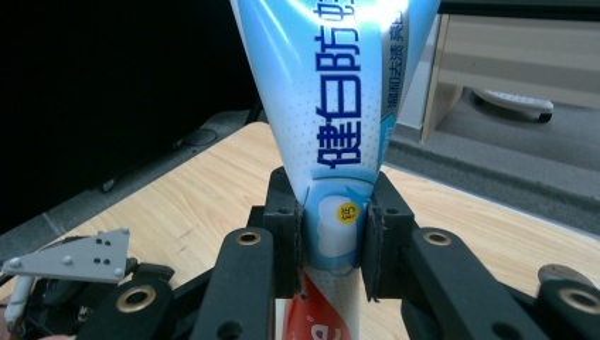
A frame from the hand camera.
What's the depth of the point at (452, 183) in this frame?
1.293 meters
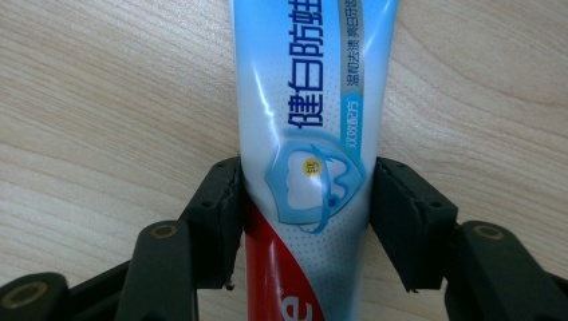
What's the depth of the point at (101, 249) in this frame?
0.118 meters
